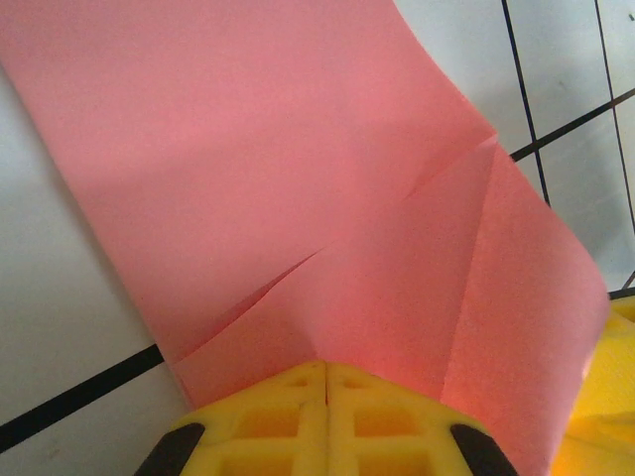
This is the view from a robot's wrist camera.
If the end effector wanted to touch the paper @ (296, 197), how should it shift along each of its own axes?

left: 0.2 in, up: 1.6 in and forward: 0.7 in

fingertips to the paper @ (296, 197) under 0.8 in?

no

